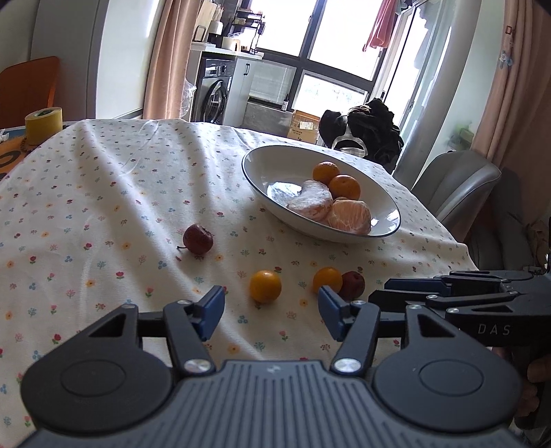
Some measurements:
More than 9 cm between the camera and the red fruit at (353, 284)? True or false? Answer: True
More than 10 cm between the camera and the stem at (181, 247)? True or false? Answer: True
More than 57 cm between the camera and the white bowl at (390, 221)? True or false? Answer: False
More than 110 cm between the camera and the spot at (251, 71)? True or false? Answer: True
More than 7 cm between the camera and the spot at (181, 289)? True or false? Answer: True
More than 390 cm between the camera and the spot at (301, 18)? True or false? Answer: False
